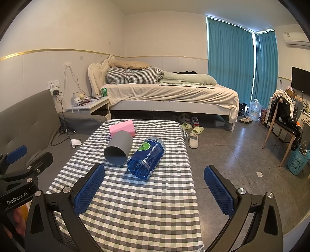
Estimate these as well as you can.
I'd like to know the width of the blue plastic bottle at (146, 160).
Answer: approximately 6.1cm
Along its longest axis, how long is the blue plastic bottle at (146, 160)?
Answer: approximately 12.1cm
